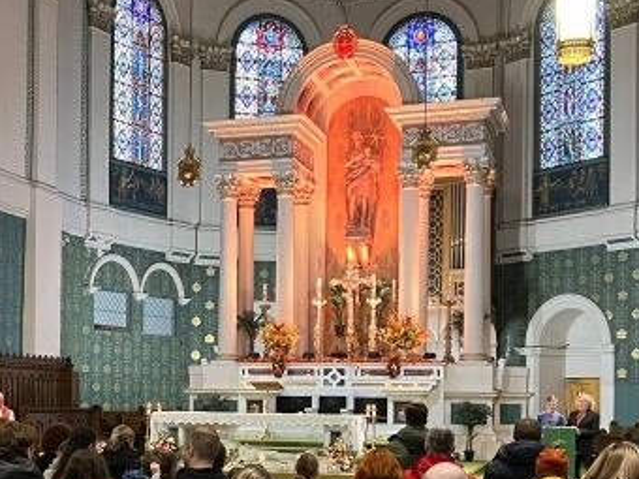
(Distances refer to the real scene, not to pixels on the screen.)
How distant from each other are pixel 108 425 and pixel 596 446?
791 cm

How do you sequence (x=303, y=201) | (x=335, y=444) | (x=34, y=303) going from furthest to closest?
(x=303, y=201) > (x=34, y=303) > (x=335, y=444)

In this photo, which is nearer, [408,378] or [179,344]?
[408,378]

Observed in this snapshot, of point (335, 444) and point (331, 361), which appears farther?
point (331, 361)

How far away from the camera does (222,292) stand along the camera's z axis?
1980 cm

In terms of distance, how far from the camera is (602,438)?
1528 centimetres

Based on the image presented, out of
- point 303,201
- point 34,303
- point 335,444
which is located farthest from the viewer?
point 303,201

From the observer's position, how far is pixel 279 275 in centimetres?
1985

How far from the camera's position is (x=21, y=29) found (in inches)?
685

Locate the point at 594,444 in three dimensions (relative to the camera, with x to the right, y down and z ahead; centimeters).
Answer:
(371, 278, 1510)

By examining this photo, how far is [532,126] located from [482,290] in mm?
3647

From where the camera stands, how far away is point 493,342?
19.2m

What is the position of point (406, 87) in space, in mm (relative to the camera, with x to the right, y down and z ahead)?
(1490, -2622, 19878)

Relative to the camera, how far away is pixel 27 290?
1707 cm

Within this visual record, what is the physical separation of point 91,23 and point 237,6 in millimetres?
3866

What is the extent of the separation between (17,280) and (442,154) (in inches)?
298

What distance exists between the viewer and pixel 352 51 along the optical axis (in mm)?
19816

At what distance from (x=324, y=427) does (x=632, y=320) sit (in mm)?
7487

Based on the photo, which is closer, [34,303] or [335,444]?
[335,444]

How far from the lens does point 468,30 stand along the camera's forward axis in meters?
22.0

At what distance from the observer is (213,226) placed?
21.6 m

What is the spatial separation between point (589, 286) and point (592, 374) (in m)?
1.54

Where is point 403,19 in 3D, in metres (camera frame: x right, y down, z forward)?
(1.61, -4.31, 22.72)
